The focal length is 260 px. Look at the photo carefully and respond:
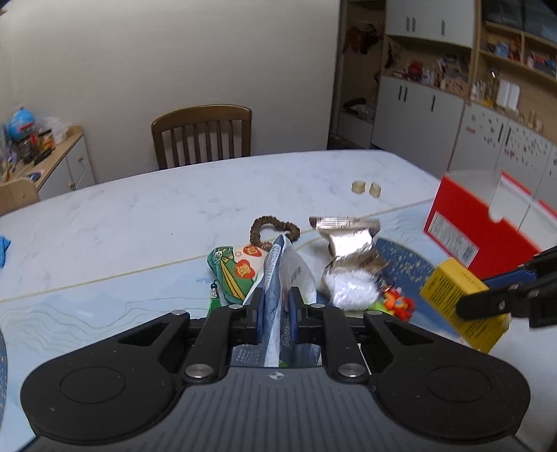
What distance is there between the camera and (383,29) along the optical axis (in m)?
2.120

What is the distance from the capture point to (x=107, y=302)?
257 millimetres

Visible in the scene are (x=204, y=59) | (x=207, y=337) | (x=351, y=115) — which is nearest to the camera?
(x=207, y=337)

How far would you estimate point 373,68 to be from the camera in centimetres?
243.5

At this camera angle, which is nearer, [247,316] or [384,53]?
[247,316]

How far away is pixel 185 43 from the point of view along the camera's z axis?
85.5cm

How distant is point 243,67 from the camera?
1031 millimetres

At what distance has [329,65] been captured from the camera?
1183 millimetres

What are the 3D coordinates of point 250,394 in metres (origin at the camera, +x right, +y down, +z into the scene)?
(-0.006, 0.037, 0.051)

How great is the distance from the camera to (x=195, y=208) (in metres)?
0.422

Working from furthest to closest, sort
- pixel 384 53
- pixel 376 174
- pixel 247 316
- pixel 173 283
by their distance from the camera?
pixel 384 53 → pixel 376 174 → pixel 173 283 → pixel 247 316

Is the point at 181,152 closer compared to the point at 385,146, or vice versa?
the point at 181,152

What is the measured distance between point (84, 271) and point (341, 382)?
1.211 feet

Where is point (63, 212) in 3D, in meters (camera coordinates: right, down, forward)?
(-0.436, -0.040, 0.401)

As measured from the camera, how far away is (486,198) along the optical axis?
0.446 meters

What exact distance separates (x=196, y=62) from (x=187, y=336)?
119.1 cm

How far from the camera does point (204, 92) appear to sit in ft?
3.374

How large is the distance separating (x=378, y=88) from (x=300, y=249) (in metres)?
2.722

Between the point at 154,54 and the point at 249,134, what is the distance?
0.586 m

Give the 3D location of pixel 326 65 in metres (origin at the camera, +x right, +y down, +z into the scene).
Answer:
(0.267, -0.894, 1.177)

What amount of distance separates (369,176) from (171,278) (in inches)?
18.52

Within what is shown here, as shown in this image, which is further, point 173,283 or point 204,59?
point 204,59

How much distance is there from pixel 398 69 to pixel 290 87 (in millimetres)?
1826
